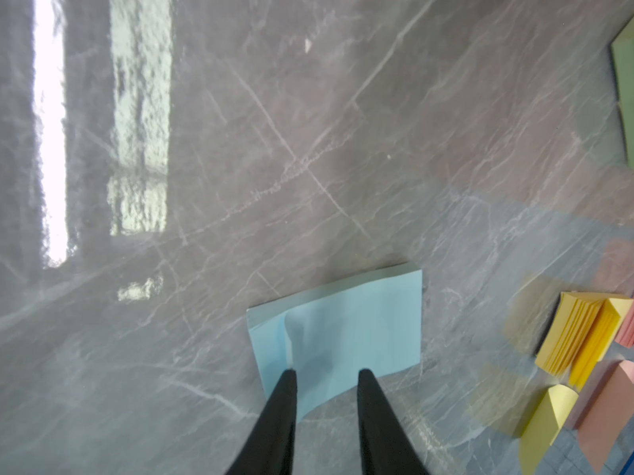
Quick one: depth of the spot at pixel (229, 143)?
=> 3.5 in.
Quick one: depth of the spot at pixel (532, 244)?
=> 5.8 in.
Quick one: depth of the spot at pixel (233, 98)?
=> 3.3 in.
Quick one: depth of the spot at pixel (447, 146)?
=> 4.4 in.
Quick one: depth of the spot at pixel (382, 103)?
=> 3.9 in.
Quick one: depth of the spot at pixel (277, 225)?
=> 4.0 in.
